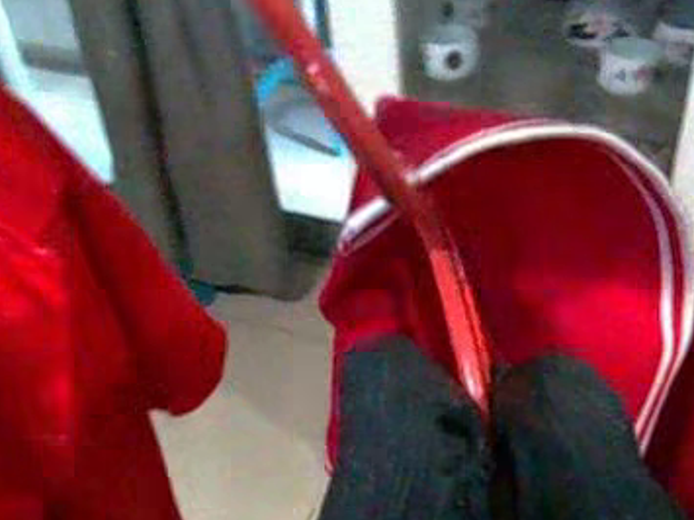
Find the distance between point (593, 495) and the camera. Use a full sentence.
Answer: The camera sees point (593, 495) at a depth of 63 mm.
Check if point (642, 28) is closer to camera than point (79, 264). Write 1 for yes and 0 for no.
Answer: 0
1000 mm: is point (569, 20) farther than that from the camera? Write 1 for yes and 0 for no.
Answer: 0
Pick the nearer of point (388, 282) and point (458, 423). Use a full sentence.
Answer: Between point (458, 423) and point (388, 282), the nearer to the camera turns out to be point (458, 423).
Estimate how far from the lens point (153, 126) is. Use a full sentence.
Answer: The estimated depth of point (153, 126) from the camera is 1210 mm.
